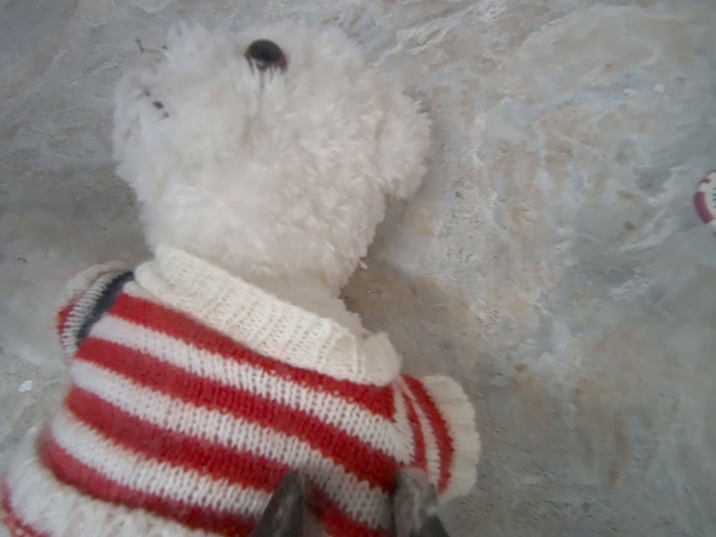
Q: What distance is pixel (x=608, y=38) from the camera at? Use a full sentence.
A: Along the camera's viewing axis, pixel (x=608, y=38) is 23.4 centimeters out.
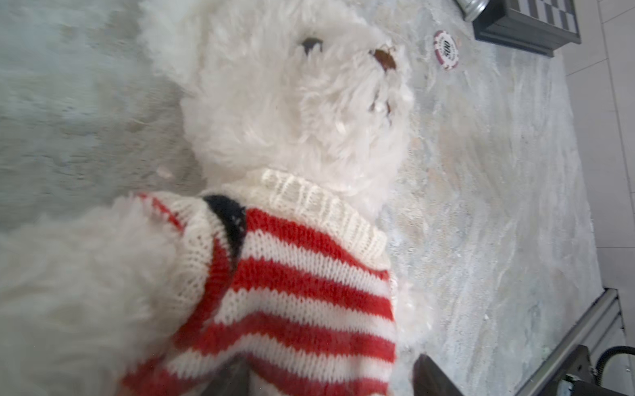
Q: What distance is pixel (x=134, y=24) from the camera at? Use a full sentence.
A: Along the camera's viewing axis, pixel (x=134, y=24) is 16.3 centimeters out.
